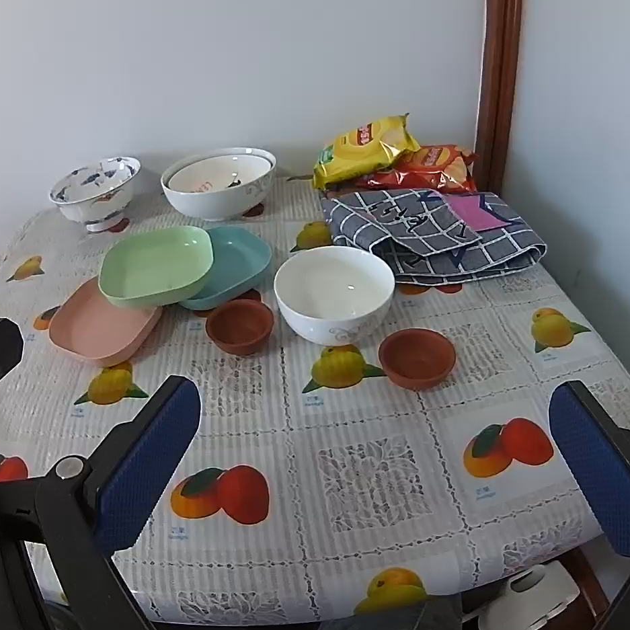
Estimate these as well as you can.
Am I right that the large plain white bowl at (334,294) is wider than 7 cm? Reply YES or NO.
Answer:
YES
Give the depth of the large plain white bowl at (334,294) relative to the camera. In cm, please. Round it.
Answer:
Looks like 46 cm.
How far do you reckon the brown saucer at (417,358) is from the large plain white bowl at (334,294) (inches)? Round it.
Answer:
My estimate is 5 in.
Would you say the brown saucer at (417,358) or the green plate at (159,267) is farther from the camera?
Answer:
The green plate is the farther one.
